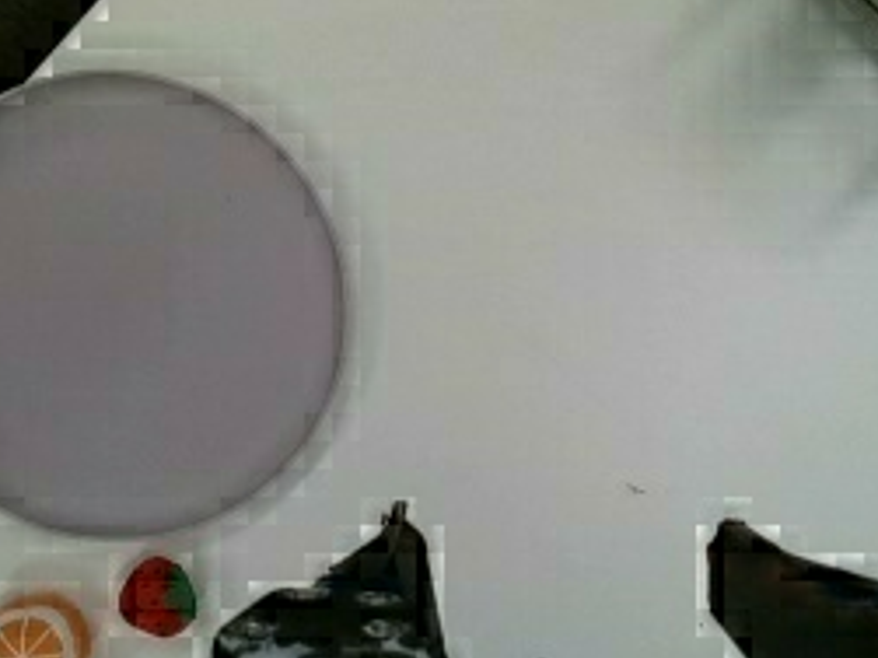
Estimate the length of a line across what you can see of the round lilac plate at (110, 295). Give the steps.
Physical span ≈ 22.8 cm
Edge pixels: (111, 71), (111, 533)
Span in pixels = 533 − 71 = 462 px
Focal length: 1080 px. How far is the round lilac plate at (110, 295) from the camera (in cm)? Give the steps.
Depth = focal length × physical span / span in pixels = 1080 × 22.8 / 462 = 53.3 cm
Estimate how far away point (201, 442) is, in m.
0.54
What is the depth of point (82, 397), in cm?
53.7
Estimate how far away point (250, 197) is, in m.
0.54
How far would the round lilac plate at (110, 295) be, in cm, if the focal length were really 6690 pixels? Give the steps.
Depth = focal length × physical span / span in pixels = 6690 × 22.8 / 462 = 330.2 cm
